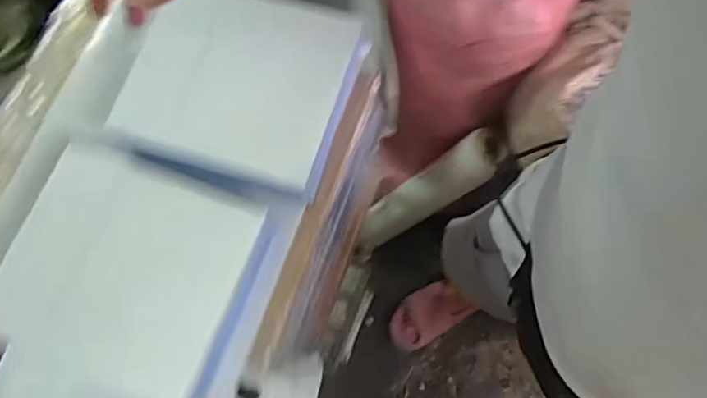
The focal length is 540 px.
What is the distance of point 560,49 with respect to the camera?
2.986 feet

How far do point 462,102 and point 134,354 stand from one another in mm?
728

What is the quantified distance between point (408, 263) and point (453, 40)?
0.718 meters

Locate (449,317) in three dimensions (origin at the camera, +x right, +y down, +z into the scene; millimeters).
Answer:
(247, 302, 1369)

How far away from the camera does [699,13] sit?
0.650 feet

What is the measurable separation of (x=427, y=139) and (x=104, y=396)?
2.539ft

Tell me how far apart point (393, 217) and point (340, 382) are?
46.5cm

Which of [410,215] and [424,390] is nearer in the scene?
[410,215]

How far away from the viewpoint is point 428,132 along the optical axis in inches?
45.41

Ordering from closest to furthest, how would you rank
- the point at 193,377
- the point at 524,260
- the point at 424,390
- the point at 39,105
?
the point at 524,260, the point at 39,105, the point at 193,377, the point at 424,390

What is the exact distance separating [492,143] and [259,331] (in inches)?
25.30

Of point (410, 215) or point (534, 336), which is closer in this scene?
point (534, 336)

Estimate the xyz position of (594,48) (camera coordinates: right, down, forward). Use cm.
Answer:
(41.9, -26.1, 91.2)

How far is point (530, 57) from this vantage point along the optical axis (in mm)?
893

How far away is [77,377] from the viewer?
0.882 m

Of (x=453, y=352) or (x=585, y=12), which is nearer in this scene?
(x=585, y=12)

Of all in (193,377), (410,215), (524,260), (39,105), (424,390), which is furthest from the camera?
(424,390)

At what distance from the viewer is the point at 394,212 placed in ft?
3.889

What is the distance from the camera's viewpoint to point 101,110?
578 millimetres

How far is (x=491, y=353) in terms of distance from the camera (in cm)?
138.5

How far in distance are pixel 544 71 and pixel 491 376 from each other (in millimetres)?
823

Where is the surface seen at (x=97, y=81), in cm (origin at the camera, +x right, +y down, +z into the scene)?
(-26.8, -12.4, 57.2)

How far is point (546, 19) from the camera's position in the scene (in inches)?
32.72
